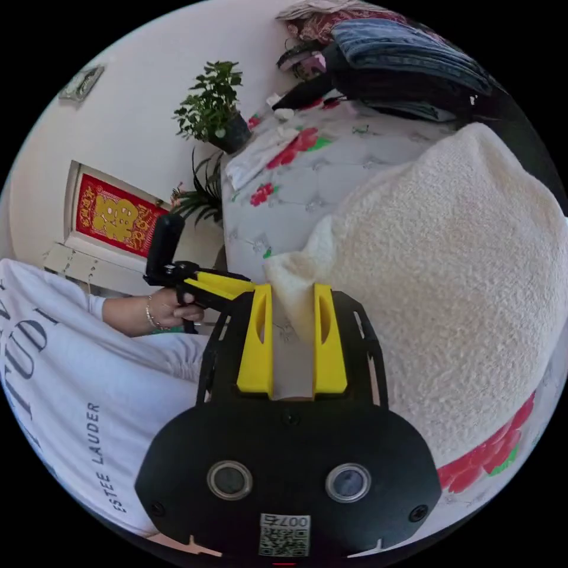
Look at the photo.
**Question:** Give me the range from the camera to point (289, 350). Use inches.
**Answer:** ~8 in

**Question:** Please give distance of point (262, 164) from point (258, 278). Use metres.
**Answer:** ~0.38 m

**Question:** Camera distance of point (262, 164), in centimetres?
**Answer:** ~42 cm

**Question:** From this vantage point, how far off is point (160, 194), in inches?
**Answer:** ~37 in

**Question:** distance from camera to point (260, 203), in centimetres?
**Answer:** ~38 cm

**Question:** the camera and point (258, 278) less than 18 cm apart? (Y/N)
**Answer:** N

